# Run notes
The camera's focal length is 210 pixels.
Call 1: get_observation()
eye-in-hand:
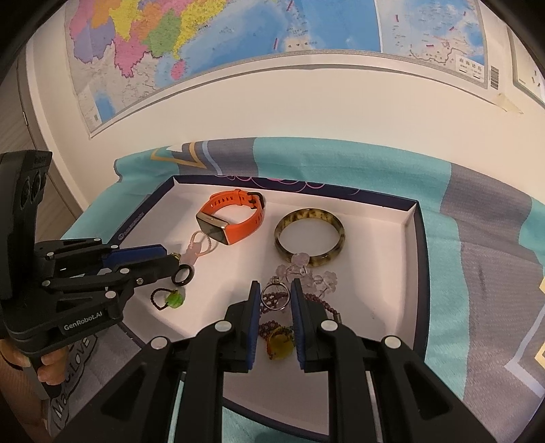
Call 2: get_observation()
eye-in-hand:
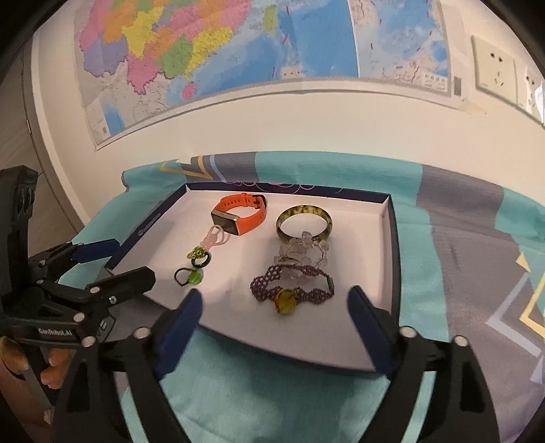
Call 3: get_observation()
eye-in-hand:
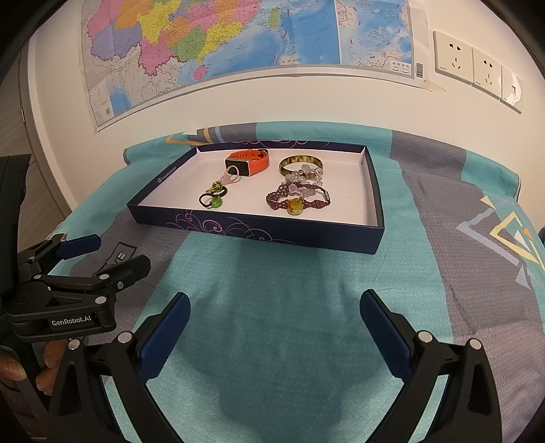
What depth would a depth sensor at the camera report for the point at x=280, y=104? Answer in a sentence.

The distance between the lens and the point at x=280, y=104 is 13.2 in.

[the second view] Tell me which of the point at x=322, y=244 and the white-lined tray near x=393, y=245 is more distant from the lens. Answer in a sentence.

As for the point at x=322, y=244 and the white-lined tray near x=393, y=245, the farther away is the point at x=322, y=244.

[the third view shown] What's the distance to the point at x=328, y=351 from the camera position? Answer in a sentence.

Seen from the camera, the point at x=328, y=351 lies at a depth of 4.6 in.

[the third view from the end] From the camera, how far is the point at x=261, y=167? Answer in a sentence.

The distance between the lens and the point at x=261, y=167 is 10.8 in.

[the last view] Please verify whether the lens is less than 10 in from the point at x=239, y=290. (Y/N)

Y

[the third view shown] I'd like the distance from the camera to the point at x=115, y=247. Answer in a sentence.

Seen from the camera, the point at x=115, y=247 lies at a depth of 8.4 in.

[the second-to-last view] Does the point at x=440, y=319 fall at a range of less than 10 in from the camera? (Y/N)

Y

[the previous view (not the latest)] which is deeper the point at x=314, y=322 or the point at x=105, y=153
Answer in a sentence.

Depth comparison of the point at x=314, y=322 and the point at x=105, y=153: the farther is the point at x=105, y=153.

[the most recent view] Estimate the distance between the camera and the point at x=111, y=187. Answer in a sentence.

From the lens, the point at x=111, y=187 is about 14.6 in away.

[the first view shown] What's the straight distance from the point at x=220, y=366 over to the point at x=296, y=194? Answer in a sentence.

The distance of the point at x=220, y=366 from the point at x=296, y=194 is about 6.7 in.

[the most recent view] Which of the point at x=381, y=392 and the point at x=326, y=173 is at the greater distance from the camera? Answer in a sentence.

Given the point at x=381, y=392 and the point at x=326, y=173, the farther one from the lens is the point at x=326, y=173.

